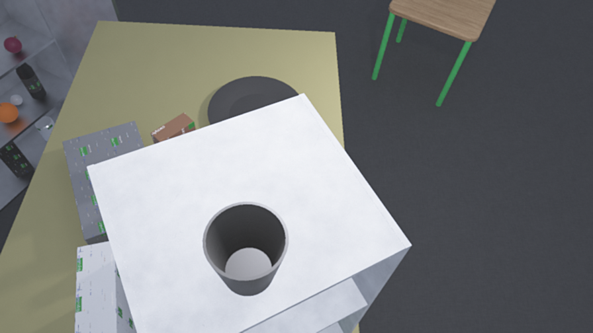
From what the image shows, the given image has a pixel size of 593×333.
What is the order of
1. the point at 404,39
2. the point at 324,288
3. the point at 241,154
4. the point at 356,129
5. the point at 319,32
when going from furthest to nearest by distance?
the point at 404,39, the point at 356,129, the point at 319,32, the point at 241,154, the point at 324,288

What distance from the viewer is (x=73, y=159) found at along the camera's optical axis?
1.003 meters

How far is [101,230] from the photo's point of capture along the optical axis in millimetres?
906

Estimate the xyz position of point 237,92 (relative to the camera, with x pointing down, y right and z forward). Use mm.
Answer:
(-210, -167, 1215)

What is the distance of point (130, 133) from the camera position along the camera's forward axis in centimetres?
105.6

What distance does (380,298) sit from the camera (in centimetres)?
168.9

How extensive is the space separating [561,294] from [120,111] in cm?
180.0

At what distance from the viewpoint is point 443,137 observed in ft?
7.160

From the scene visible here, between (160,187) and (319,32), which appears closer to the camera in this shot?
(160,187)

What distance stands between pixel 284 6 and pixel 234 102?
1.744 m

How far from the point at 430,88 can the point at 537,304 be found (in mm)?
1215

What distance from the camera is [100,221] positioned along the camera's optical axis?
0.918 m

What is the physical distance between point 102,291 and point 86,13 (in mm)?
1129

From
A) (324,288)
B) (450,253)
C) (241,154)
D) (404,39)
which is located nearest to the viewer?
(324,288)

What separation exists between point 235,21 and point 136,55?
4.711ft

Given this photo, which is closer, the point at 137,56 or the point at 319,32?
the point at 137,56

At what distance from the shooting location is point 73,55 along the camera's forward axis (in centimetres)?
169.6

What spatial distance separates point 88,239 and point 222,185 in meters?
0.524

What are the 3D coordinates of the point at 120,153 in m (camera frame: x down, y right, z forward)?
(-0.031, -0.422, 1.021)

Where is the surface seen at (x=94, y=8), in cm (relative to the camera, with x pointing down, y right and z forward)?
(-52.4, -66.9, 140.9)

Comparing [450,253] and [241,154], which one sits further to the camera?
[450,253]

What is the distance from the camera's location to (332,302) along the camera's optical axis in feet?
2.205

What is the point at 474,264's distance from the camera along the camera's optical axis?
179.5cm
